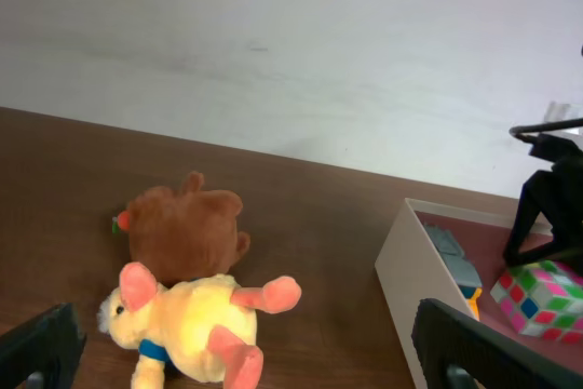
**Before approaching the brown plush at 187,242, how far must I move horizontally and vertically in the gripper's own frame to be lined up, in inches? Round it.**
It's 2 in left and 4 in down.

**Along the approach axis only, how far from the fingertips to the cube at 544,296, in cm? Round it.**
The cube at 544,296 is 18 cm ahead.

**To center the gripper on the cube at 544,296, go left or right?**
Hmm, right.

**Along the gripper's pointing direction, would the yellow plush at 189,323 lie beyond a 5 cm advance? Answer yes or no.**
yes

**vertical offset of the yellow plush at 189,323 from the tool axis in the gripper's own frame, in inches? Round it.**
Shift 4 in down.

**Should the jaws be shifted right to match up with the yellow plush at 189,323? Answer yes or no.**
no

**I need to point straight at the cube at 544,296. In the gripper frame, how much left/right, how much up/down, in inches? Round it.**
Shift 11 in right and 6 in down.

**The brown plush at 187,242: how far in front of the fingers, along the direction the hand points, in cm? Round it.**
Approximately 17 cm.

